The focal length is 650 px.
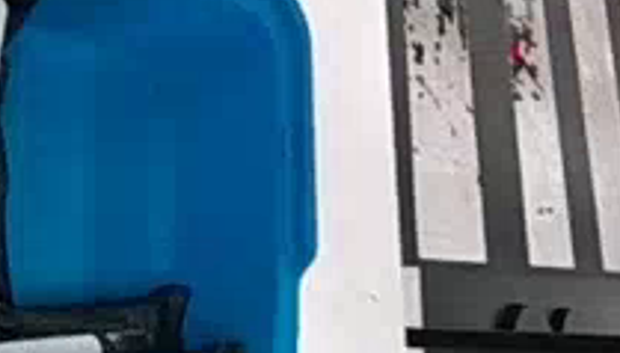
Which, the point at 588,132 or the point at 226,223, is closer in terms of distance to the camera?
the point at 226,223

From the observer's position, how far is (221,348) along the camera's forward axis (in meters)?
0.256

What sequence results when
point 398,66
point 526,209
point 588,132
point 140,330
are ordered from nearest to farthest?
point 140,330 < point 398,66 < point 526,209 < point 588,132

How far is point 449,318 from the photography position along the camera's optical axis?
76.60 inches

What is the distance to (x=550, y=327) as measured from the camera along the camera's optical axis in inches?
94.92

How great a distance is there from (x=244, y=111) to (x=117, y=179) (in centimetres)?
6.5

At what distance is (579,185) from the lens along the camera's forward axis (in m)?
2.879

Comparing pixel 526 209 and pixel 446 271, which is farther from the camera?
pixel 526 209

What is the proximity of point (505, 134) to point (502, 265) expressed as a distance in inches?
18.75

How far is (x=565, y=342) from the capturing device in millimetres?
1419

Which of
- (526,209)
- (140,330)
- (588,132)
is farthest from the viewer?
(588,132)

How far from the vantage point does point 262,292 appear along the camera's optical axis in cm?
26.3

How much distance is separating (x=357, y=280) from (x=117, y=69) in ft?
0.665

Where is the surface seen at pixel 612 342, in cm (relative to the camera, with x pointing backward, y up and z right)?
(-136.3, -32.1, 58.4)

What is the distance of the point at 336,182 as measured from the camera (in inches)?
16.12

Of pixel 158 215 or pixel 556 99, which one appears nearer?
pixel 158 215

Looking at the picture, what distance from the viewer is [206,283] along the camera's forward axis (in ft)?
0.908

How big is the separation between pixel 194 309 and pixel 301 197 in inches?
2.63

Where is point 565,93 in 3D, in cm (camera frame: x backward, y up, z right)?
(-290.7, 36.7, 109.1)

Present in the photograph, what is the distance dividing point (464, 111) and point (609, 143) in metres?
1.400

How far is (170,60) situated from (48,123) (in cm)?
6.3

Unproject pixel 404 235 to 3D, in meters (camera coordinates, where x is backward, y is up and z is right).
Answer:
(-1.834, -0.159, 0.252)

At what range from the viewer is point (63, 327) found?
0.224m
